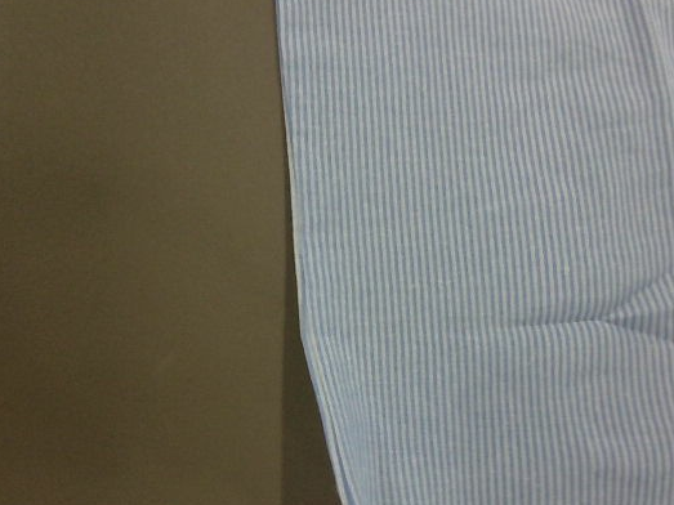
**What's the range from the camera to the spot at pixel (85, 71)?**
205 mm

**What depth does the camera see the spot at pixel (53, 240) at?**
193 mm

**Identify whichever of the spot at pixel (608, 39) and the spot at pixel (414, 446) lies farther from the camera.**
The spot at pixel (608, 39)

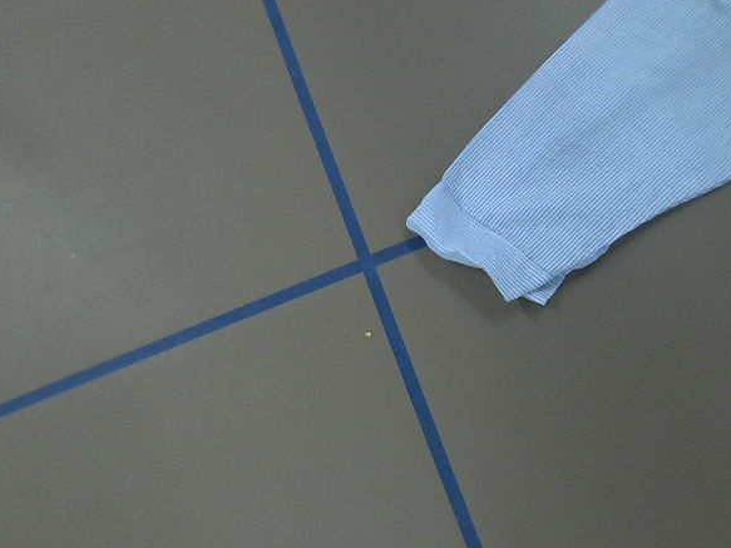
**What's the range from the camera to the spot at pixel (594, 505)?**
389 mm

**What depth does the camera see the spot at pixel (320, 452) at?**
420 mm

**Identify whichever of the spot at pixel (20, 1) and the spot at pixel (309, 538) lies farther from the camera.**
The spot at pixel (20, 1)

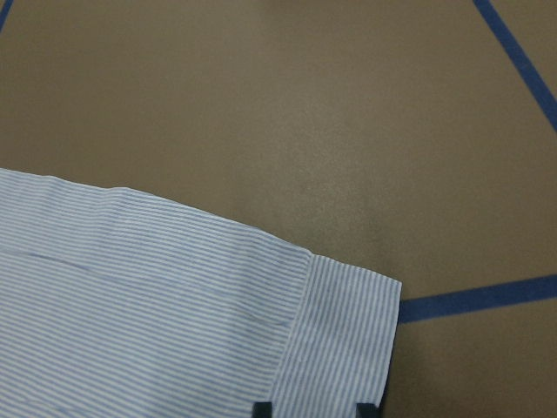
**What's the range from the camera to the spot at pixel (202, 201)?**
233 mm

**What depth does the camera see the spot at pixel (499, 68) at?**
242 mm

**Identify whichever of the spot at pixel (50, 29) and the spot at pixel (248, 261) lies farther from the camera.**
The spot at pixel (50, 29)

